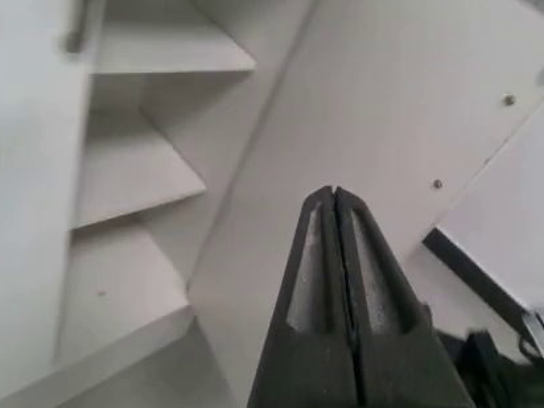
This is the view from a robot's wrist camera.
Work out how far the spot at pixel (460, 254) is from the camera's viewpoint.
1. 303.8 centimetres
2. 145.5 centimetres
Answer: 2.
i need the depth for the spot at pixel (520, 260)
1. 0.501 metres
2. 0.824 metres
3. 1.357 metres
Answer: 3.
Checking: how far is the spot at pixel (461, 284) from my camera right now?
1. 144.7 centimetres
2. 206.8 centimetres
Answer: 1.
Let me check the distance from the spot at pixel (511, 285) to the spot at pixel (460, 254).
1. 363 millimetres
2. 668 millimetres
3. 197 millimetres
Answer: 3.
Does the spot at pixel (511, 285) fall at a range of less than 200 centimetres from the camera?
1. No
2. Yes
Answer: 2.
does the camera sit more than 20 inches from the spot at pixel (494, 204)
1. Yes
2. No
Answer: 1.
